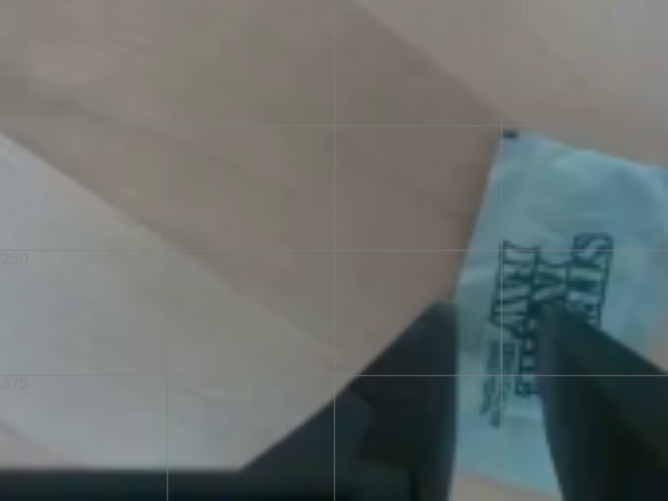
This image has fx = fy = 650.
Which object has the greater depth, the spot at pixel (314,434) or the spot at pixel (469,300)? The spot at pixel (469,300), by depth.
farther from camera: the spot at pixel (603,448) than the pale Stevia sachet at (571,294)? no
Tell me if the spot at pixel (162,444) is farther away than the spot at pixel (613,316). yes
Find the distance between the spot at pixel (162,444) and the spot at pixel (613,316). Straight line: 81 mm.
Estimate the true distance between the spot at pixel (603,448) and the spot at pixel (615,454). Estimated: 4 mm.
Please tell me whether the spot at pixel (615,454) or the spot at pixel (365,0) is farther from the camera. My answer is the spot at pixel (365,0).
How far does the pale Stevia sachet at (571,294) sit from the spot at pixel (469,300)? 16 mm
